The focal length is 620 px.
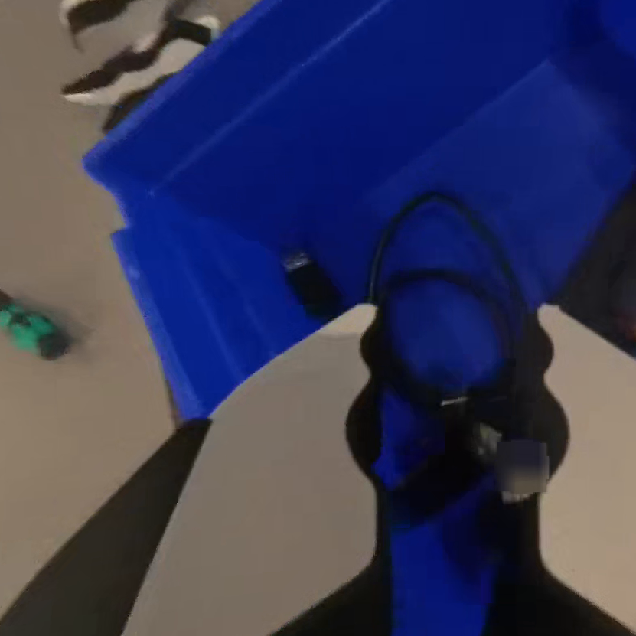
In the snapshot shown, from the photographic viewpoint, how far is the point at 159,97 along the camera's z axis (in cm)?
23.4

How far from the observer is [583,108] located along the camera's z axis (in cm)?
25.5

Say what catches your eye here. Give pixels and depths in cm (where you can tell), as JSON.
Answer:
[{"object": "thin black usb cable", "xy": [441, 250]}, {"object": "green-handled screwdriver", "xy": [24, 321], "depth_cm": 36.3}]

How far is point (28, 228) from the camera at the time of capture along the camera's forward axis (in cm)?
41.5

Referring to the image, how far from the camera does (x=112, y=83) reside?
1.228 ft

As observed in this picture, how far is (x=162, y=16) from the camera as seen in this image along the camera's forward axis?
392mm

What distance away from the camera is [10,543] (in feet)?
1.181
